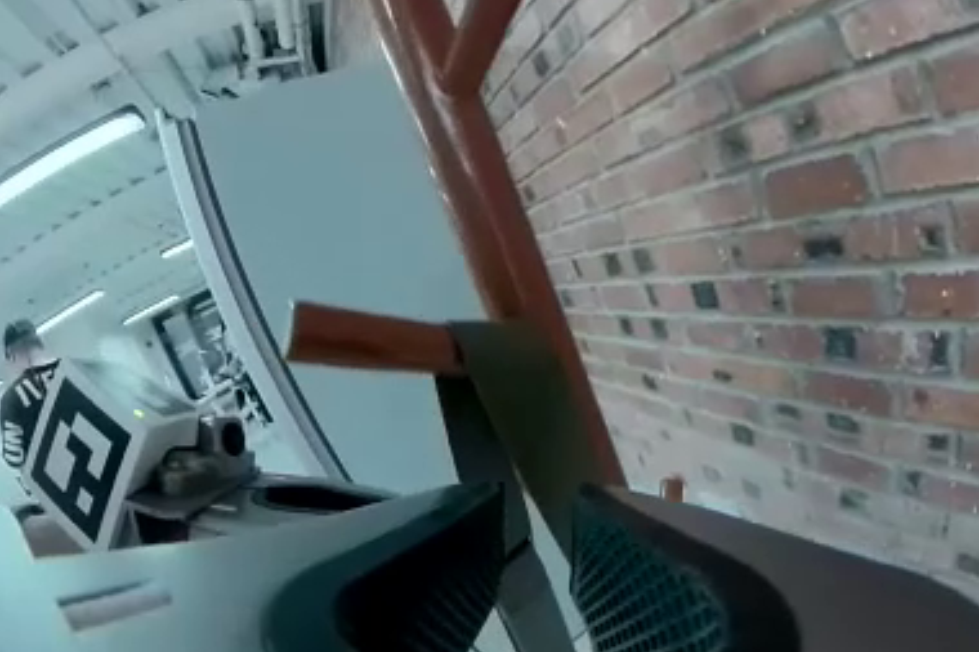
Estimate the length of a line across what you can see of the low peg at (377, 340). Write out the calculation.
Physical size ≈ 4.9 cm
Endpoints: (292, 332), (458, 349)
Apparent size = sqrt((458 - 292)^2 + (349 - 332)^2) = 167 px
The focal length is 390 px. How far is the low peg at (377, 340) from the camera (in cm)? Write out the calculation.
Depth = focal length * physical size / apparent size = 390 * 4.9 / 167 = 11.4 cm
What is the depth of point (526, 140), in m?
0.696
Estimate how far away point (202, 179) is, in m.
0.495
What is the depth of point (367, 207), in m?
0.640
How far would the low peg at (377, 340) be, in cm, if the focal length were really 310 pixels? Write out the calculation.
Depth = focal length * physical size / apparent size = 310 * 4.9 / 167 = 9.1 cm
